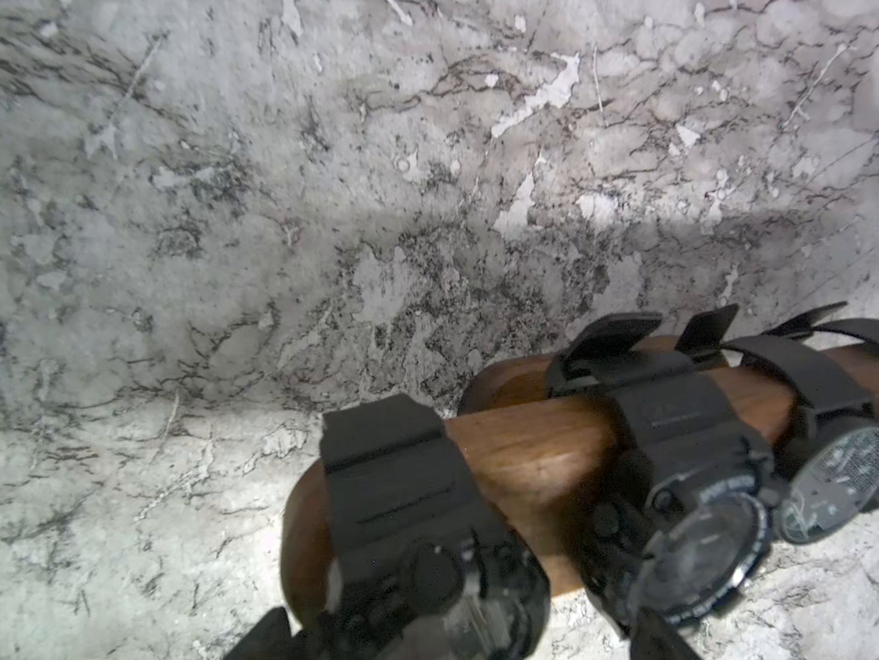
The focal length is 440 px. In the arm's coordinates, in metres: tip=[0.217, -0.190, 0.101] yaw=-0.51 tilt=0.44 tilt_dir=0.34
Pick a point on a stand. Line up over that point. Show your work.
Stand: at (533, 446)
Spot straight below the gripper: (452, 629)
Offset right in the picture ≈ 0.023 m
Offset up in the picture ≈ 0.032 m
Picture right, in the arm's axes = (cos(yaw), sin(yaw)) = (cos(-0.51), sin(-0.51)) = (0.873, -0.488)
Picture up, in the arm's axes = (-sin(yaw), cos(yaw)) = (0.488, 0.873)
Move = offset right · picture right + offset up · picture up = 0.023 · (0.873, -0.488) + 0.032 · (0.488, 0.873) = (0.036, 0.017) m
Target = tip + move = (0.217, -0.190) + (0.036, 0.017) = (0.253, -0.173) m
Length of the move = √(0.036² + 0.017²) = 0.040 m
Lined up to begin with (within 0.02 m)? 0.040 ≥ 0.02, so no
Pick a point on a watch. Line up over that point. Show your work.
Watch: at (423, 612)
Spot straight below the gripper: (452, 629)
Offset right in the picture ≈ -0.010 m
Offset up in the picture ≈ 0.015 m
Picture right, in the arm's axes = (cos(yaw), sin(yaw)) = (cos(-0.51), sin(-0.51)) = (0.873, -0.488)
Picture up, in the arm's axes = (-sin(yaw), cos(yaw)) = (0.488, 0.873)
Move = offset right · picture right + offset up · picture up = -0.010 · (0.873, -0.488) + 0.015 · (0.488, 0.873) = (-0.001, 0.018) m
Target = tip + move = (0.217, -0.190) + (-0.001, 0.018) = (0.216, -0.172) m
Length of the move = √((-0.001)² + 0.018²) = 0.018 m
Lined up to begin with (within 0.02 m)? 0.018 < 0.02, so yes
